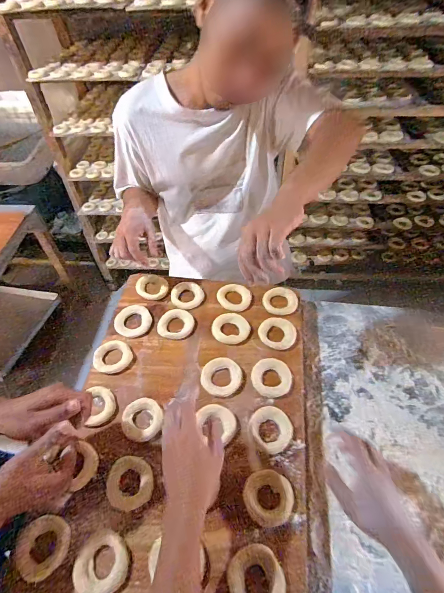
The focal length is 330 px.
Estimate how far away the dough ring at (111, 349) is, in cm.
69.5
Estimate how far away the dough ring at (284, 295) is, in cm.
76.9
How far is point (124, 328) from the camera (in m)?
0.739
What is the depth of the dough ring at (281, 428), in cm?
58.3
